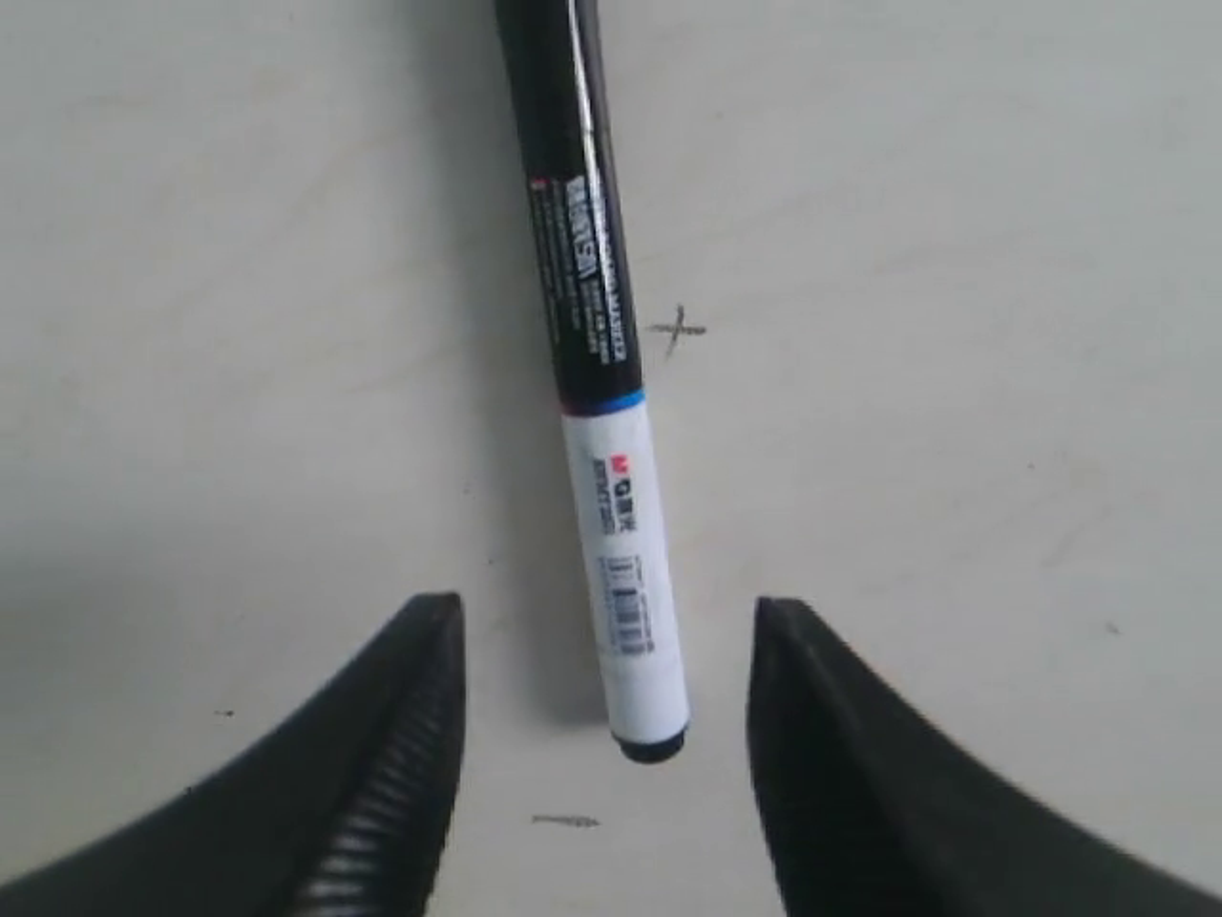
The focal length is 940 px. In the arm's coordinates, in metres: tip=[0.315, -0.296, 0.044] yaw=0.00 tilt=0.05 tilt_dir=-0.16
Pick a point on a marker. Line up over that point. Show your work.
Marker: at (604, 440)
Going straight down, the gripper lands at: (606, 517)
Offset right in the image ≈ 0.000 m
Offset up in the image ≈ 0.014 m
Image right, in the arm's axes = (cos(yaw), sin(yaw)) = (cos(0.00), sin(0.00)) = (1.000, 0.000)
Image up, in the arm's axes = (-sin(yaw), cos(yaw)) = (0.000, 1.000)
Move = offset right × image right + offset up × image up = 0.000 × (1.000, 0.000) + 0.014 × (0.000, 1.000) = (0.000, 0.014) m
Target = tip + move = (0.315, -0.296) + (0.000, 0.014) = (0.315, -0.282) m
Length of the move = √(0.000² + 0.014²) = 0.014 m
Lined up to begin with (within 0.02 m)? 0.014 < 0.02, so yes
